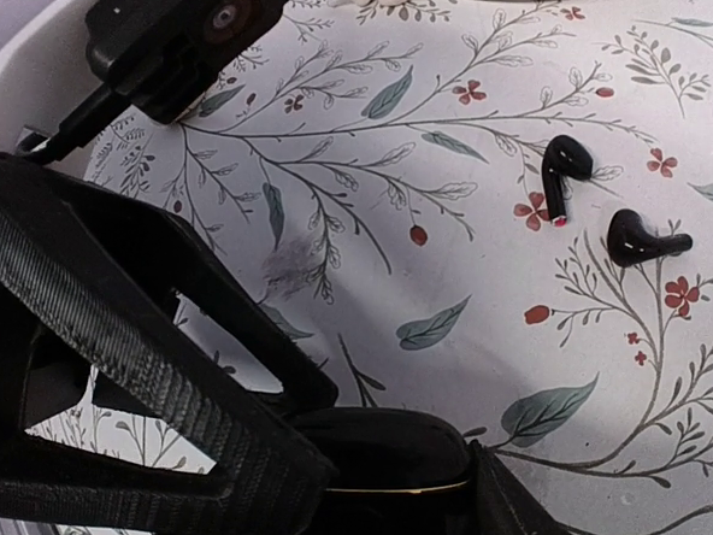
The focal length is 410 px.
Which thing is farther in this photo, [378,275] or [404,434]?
[378,275]

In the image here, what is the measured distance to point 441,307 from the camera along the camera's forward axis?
0.131 metres

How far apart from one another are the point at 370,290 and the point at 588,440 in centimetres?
8.7

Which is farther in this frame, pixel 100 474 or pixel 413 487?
pixel 413 487

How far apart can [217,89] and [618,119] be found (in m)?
0.217

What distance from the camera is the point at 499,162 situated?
14.2 centimetres

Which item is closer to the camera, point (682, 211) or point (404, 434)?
point (404, 434)

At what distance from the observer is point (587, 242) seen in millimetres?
120

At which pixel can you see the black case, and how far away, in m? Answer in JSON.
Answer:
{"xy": [381, 453], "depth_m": 0.080}

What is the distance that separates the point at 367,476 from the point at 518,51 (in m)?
0.175

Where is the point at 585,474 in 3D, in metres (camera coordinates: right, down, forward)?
(0.067, 0.060, 0.096)

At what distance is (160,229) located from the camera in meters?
0.114

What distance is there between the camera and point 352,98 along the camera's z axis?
18.0 cm

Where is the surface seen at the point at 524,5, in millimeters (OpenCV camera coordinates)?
(85, -131, 166)

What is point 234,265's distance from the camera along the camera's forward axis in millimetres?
169

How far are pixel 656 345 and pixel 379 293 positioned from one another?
0.094 metres

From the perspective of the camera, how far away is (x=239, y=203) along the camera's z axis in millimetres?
181

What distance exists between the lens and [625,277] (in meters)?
0.111
